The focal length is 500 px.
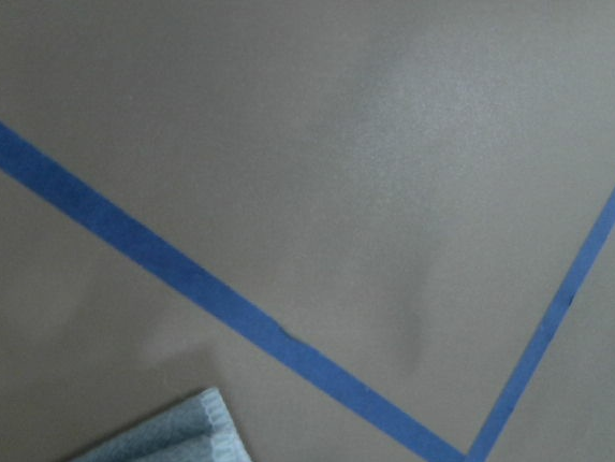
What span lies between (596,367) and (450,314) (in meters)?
0.08

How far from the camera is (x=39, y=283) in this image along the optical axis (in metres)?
0.14

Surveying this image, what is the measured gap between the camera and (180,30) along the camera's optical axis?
0.15m

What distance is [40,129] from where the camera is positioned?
14.0 centimetres

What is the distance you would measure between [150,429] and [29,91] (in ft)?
0.34

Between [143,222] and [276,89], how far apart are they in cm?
5.9

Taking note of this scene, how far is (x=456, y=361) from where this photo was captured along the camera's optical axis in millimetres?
191

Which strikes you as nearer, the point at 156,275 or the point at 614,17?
the point at 156,275

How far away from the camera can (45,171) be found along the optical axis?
14.1 cm

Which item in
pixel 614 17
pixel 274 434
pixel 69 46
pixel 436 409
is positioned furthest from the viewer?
pixel 614 17

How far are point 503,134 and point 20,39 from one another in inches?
6.53

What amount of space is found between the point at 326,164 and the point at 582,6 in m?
0.13

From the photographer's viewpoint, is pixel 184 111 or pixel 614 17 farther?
pixel 614 17

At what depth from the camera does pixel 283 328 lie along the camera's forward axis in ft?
0.55

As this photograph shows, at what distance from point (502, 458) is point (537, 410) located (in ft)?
0.08

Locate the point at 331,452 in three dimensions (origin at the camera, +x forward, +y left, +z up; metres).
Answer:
(0.175, -0.008, -0.078)

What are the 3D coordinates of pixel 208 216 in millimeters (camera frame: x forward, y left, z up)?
(156, 31, 5)

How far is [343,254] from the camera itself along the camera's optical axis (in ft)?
0.57

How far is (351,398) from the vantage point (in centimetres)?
17.6

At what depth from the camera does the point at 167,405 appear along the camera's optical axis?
15.5cm

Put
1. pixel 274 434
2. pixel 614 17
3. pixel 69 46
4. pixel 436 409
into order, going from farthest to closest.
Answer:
pixel 614 17 → pixel 436 409 → pixel 274 434 → pixel 69 46

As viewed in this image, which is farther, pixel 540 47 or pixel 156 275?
pixel 540 47

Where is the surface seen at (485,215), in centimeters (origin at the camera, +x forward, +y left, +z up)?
(19.2, -6.9, 0.6)
